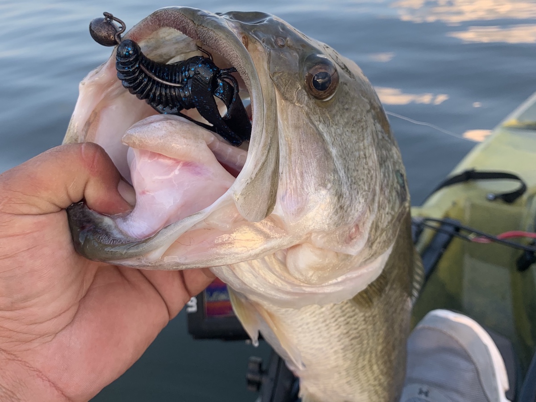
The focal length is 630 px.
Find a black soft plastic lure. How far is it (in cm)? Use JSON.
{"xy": [177, 83], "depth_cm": 23.9}
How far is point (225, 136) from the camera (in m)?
0.25
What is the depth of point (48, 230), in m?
0.26
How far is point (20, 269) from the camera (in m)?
0.26
